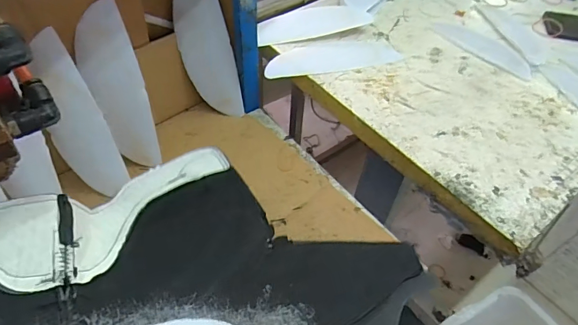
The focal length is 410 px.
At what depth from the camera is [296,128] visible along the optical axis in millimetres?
1059

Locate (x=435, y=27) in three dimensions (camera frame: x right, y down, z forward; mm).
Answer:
(274, -253, 764)

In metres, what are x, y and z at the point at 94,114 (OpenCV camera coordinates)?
(-0.244, -0.060, 0.511)

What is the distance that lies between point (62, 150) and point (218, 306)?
394 mm

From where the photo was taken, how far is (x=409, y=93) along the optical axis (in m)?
0.63

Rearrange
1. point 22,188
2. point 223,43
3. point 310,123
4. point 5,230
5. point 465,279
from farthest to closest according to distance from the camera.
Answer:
point 310,123
point 465,279
point 223,43
point 22,188
point 5,230

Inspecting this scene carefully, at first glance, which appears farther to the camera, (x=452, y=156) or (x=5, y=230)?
(x=452, y=156)

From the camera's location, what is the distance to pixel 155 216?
312mm

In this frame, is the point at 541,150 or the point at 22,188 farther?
the point at 541,150

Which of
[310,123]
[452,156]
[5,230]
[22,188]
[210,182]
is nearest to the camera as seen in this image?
[5,230]

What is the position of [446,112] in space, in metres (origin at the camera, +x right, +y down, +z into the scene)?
(0.235, -0.074, 0.609)

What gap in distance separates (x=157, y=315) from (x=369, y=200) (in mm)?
825

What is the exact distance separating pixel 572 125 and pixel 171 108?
2.014ft

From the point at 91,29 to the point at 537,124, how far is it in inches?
24.81

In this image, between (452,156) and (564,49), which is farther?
(564,49)

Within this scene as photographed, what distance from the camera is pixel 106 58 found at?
0.52 meters

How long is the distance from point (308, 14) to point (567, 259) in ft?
3.13

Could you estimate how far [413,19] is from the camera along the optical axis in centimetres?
77.6

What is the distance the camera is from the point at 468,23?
78.0 cm

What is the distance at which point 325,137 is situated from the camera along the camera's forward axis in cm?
159.2

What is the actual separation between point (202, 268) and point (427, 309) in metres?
0.98

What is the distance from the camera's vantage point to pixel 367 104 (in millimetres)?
615

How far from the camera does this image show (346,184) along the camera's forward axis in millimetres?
1474
